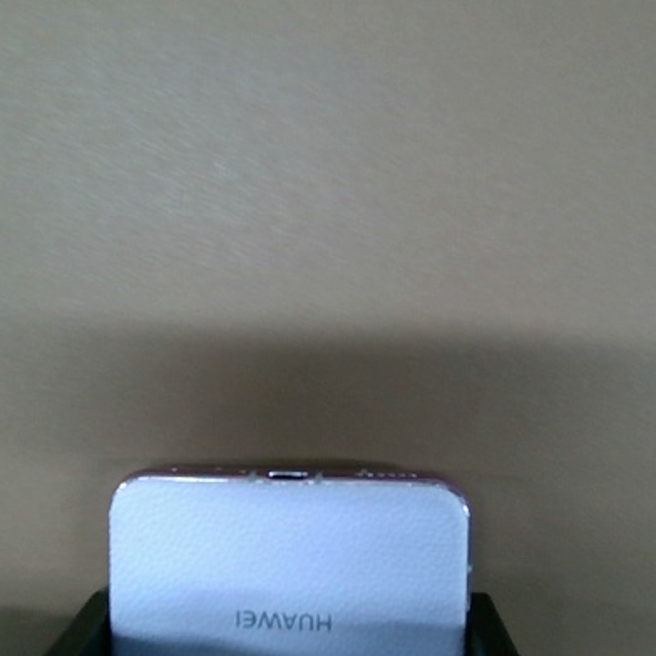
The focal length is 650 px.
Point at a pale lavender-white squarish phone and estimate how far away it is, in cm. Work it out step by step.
Pixel: (290, 601)
Opposite edges: (111, 615), (464, 615)
Size in the image = 464 - 111 = 353 px
Actual size ≈ 7.0 cm
Distance = focal length × actual size / size in the image = 650 × 7.0 / 353 = 12.9 cm
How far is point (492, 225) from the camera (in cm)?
14.1
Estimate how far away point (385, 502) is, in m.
0.127
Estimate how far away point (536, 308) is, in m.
0.145
